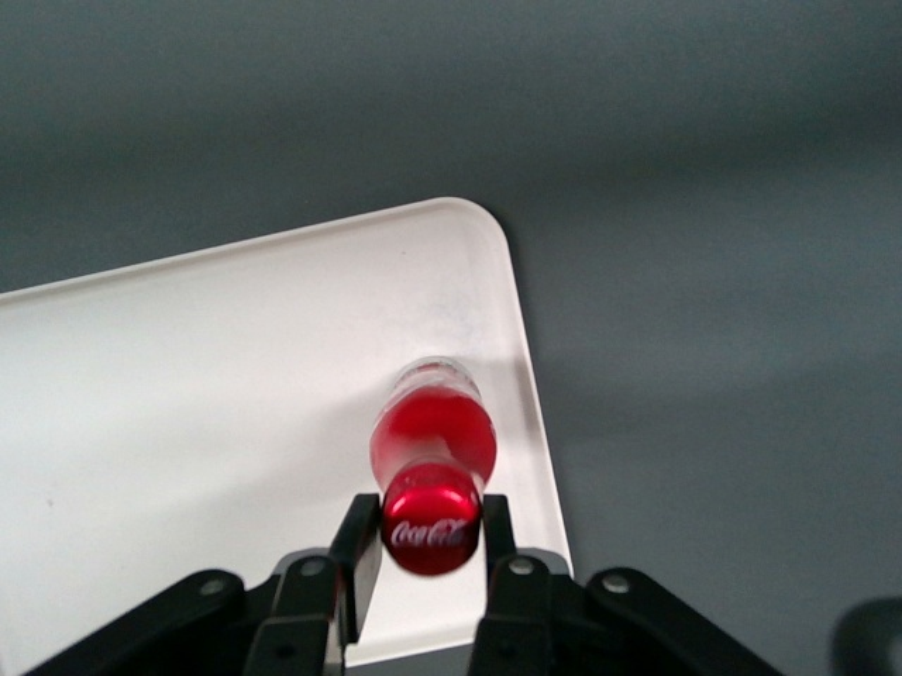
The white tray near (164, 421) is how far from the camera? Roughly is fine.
About 32 cm.
